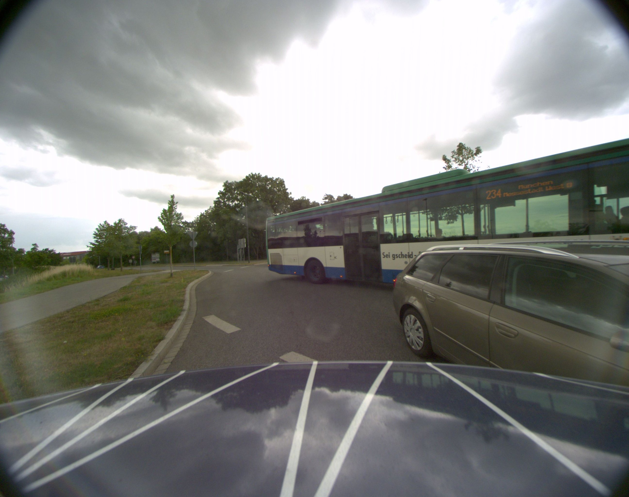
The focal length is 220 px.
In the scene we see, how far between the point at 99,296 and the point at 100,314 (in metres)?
4.24

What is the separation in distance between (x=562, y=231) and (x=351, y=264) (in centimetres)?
463

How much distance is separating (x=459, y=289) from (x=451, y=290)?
0.30ft

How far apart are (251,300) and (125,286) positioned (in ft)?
30.6

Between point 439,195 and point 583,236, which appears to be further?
point 439,195

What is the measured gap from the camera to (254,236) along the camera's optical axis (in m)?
39.9

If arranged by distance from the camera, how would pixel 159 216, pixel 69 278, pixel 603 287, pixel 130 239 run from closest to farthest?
1. pixel 603 287
2. pixel 159 216
3. pixel 69 278
4. pixel 130 239

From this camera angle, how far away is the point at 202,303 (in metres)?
7.24

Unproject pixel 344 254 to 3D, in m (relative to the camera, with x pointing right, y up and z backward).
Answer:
(0.98, -0.11, -7.40)

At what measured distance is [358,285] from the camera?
27.6 feet

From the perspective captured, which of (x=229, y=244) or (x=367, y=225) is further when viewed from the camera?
(x=229, y=244)

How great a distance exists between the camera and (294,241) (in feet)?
31.7

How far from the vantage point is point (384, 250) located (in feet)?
20.8

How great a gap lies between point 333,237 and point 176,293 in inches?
250

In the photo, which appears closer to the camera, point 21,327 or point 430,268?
point 430,268

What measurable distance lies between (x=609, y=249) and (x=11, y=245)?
3681 cm

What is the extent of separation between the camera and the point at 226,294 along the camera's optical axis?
8556 mm

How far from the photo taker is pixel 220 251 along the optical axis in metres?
48.3

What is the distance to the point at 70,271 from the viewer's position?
18.4 metres

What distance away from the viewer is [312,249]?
331 inches

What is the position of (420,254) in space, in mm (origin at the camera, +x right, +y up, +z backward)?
(2673, -98, -5646)

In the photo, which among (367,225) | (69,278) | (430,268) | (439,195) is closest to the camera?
(430,268)

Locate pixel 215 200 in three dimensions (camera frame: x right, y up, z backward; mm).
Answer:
(-19377, 9710, -42498)
